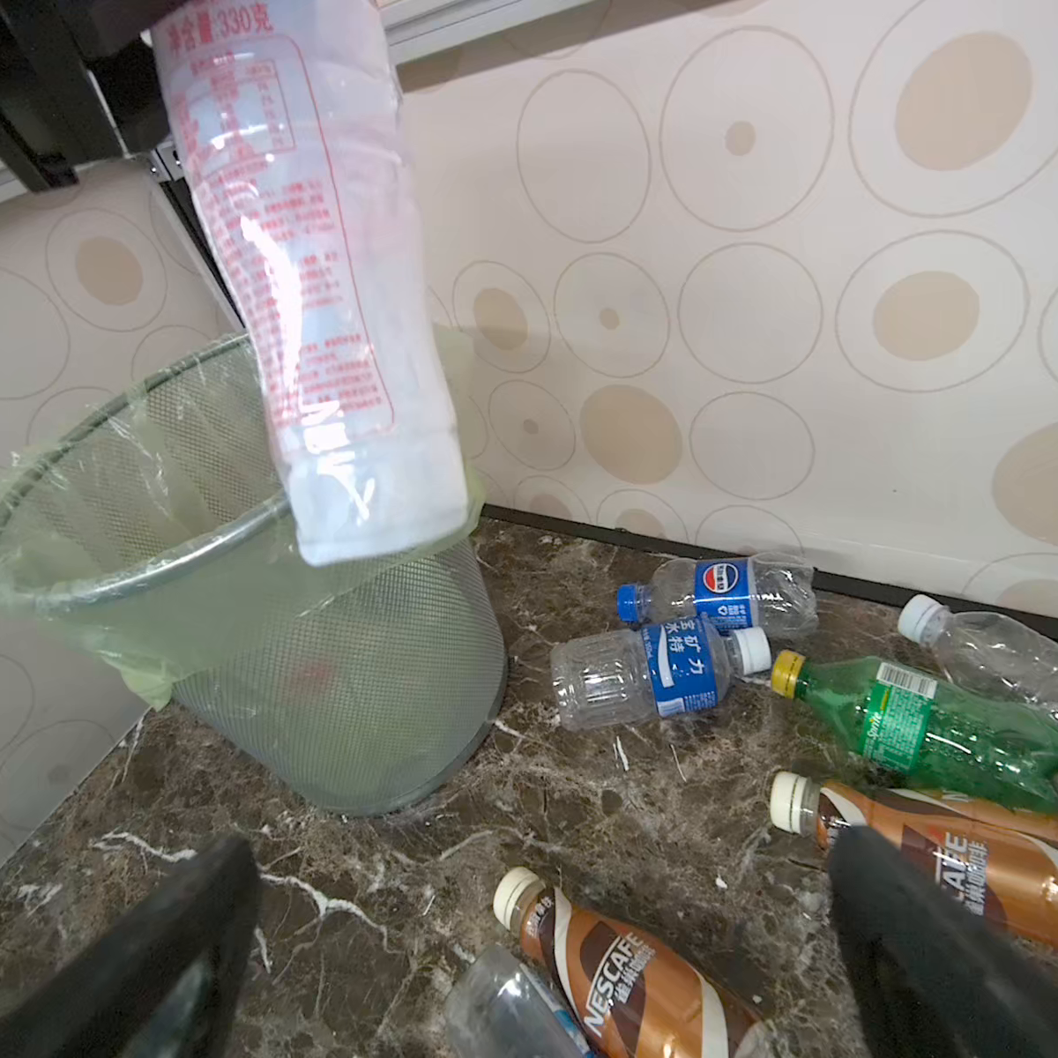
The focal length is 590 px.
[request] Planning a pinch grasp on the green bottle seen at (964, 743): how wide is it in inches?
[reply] For the green bottle seen at (964, 743), the width is 2.3 in.
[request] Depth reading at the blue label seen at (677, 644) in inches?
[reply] The depth of the blue label seen at (677, 644) is 16.8 in.
